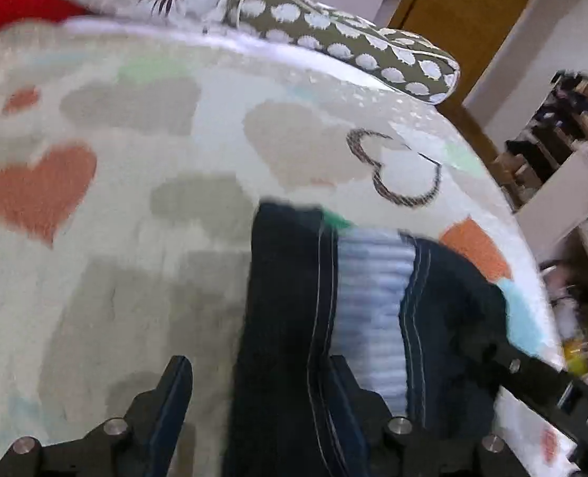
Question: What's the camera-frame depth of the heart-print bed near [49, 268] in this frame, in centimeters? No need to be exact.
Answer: about 14 centimeters

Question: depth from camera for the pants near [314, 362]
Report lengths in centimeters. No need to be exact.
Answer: about 12 centimeters

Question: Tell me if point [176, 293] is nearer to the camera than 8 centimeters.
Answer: no

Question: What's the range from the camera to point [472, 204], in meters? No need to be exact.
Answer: about 0.33 meters

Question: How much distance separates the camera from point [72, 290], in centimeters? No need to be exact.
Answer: about 14 centimeters

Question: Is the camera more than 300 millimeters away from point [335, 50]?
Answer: yes

